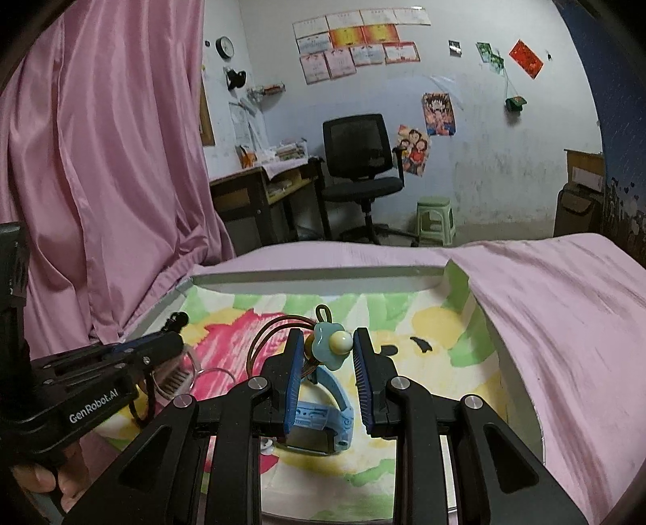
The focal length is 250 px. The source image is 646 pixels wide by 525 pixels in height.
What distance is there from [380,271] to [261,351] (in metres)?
0.159

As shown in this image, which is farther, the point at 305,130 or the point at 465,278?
the point at 305,130

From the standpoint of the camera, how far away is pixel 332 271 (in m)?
0.295

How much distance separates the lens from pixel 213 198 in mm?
875

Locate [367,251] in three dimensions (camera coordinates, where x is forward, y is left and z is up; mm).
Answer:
(425, -74, 36)

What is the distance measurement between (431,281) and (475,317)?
0.279ft

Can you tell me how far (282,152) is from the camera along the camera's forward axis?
1458 millimetres

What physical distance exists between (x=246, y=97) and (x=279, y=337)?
190.1 centimetres

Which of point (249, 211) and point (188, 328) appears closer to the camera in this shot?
point (188, 328)

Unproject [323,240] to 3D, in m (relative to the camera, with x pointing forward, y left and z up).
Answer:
(2.040, 0.007, 0.267)

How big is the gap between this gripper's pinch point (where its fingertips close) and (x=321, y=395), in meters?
0.070

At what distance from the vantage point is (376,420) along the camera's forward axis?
0.065 meters

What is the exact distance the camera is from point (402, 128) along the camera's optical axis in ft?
5.264

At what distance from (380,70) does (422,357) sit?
2.059 meters

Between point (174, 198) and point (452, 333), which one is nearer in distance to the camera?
point (452, 333)

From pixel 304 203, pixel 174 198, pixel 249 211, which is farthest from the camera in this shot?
pixel 304 203

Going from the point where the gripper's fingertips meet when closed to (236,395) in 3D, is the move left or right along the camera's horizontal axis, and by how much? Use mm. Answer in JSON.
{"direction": "left", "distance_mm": 29}

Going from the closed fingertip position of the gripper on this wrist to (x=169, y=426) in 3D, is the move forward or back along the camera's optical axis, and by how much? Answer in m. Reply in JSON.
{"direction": "back", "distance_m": 0.077}

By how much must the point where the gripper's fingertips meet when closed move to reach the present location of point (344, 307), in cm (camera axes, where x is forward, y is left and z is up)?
(14.1, -2.1, -0.2)

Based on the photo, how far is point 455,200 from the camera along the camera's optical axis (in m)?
1.767

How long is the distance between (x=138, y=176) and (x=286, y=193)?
67.8 centimetres

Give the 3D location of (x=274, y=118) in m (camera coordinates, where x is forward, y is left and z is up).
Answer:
(1.712, 0.404, 1.251)

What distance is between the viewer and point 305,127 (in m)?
1.719

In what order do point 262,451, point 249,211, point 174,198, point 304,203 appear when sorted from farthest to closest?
point 304,203 > point 249,211 > point 174,198 > point 262,451

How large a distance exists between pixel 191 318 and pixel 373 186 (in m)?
1.338

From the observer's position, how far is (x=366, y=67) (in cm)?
141.4

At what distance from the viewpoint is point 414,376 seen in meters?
0.175
